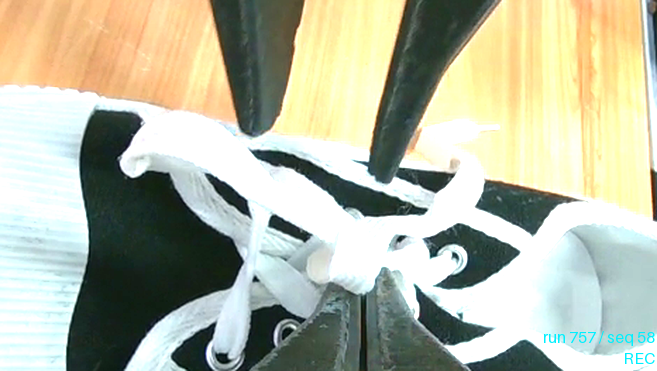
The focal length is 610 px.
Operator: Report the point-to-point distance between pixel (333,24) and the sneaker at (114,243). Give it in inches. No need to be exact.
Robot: 6 inches
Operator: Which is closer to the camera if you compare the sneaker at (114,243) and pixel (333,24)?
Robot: the sneaker at (114,243)
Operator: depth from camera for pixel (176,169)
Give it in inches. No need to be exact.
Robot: 6 inches
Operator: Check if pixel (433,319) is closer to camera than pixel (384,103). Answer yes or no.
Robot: no
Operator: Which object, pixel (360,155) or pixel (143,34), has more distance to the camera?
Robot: pixel (143,34)
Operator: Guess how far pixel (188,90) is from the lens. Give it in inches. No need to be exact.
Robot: 8 inches
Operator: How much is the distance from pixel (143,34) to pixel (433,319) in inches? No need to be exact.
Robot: 5 inches
